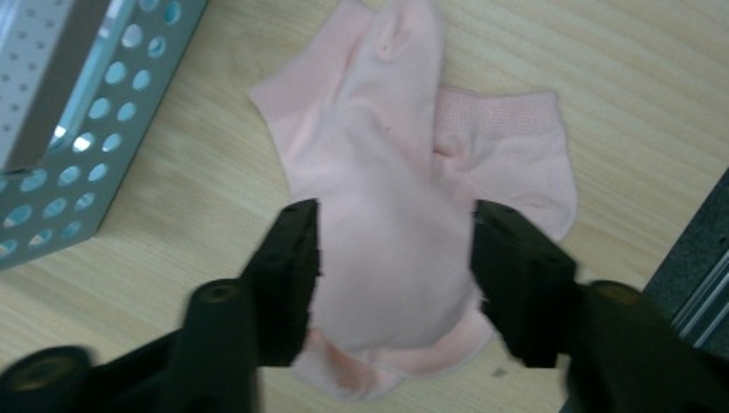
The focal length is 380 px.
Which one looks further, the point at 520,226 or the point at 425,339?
the point at 425,339

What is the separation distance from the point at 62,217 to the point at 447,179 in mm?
167

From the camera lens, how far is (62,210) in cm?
15.3

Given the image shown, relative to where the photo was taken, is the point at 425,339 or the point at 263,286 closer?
the point at 263,286

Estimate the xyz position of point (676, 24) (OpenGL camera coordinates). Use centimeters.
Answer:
(13.3, 7.7, -15.8)

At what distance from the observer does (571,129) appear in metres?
0.17

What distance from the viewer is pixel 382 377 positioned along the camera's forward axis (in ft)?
0.62

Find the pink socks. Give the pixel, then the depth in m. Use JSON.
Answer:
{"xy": [403, 171], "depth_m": 0.174}

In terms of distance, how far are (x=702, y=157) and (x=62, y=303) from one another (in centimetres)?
32.0

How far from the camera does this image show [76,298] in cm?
19.5

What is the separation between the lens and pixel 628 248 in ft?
0.57

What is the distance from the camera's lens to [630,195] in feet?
0.55

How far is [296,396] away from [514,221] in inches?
6.33

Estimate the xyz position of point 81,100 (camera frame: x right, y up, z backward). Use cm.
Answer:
(-9.9, 3.7, -13.0)

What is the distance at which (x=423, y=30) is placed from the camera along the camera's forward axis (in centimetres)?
16.5

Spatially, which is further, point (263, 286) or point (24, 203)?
point (24, 203)

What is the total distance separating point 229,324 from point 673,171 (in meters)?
0.20

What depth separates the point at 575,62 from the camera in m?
0.16
